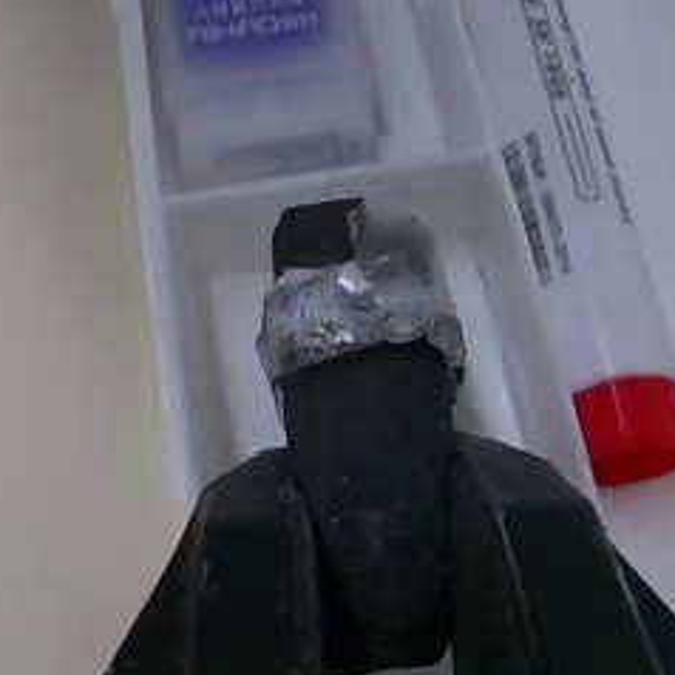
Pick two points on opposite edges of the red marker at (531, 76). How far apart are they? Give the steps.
True span ≈ 1.2 cm
Opposite edges: (484, 90), (582, 63)
Apparent span = √((582 − 484)² + (90 − 63)²) = 102 px
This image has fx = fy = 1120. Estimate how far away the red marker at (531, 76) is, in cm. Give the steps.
Distance = focal length × true span ÷ apparent span = 1120 × 1.2 ÷ 102 = 13.2 cm
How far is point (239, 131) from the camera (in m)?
0.129
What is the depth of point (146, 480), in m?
0.125
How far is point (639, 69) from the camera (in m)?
0.143
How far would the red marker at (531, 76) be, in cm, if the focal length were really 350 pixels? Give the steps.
Distance = focal length × true span ÷ apparent span = 350 × 1.2 ÷ 102 = 4.1 cm
